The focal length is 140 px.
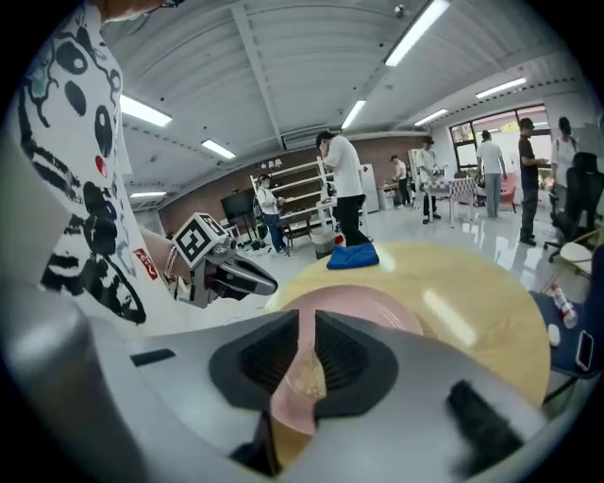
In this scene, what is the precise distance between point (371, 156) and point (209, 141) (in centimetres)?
461.6

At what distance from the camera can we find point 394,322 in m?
0.19

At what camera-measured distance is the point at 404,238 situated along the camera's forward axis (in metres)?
2.13

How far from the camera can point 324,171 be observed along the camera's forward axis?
388.7cm

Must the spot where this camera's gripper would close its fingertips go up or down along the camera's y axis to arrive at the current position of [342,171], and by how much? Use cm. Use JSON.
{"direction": "up", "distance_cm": 77.7}

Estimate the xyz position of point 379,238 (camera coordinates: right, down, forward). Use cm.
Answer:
(137.9, -5.3, 243.9)

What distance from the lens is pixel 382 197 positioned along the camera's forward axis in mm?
4296

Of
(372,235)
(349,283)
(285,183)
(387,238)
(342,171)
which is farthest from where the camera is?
(285,183)

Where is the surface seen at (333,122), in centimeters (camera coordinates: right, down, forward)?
(80.0, -334.0, 325.0)

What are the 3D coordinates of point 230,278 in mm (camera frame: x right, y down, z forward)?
(-128, 65, 224)

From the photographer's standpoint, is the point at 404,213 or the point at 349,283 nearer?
the point at 349,283

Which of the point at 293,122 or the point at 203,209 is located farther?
the point at 203,209

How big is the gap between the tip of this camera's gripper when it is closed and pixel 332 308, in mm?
189

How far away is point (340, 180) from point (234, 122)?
2.70 metres

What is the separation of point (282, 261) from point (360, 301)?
2406 millimetres

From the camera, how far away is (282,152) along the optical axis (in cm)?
410.5

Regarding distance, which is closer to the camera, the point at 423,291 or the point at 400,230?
the point at 423,291

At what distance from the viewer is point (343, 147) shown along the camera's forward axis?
4.131 feet

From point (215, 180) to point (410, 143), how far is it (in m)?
7.26

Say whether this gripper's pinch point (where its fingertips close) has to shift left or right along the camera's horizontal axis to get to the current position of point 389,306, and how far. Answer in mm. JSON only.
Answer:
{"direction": "right", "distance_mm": 156}

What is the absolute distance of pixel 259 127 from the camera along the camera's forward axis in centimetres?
278.4

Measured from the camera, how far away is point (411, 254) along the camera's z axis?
0.36 m

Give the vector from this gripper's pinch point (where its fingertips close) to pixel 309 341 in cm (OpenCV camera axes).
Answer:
(1.4, 12.6, 11.3)

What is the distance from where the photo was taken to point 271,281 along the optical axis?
0.26 meters

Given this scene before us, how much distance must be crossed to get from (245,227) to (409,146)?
21.578 feet

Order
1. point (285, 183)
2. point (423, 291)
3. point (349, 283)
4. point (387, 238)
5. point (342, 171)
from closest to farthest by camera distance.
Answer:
point (423, 291) < point (349, 283) < point (342, 171) < point (387, 238) < point (285, 183)

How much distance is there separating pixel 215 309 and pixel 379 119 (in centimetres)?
586.7
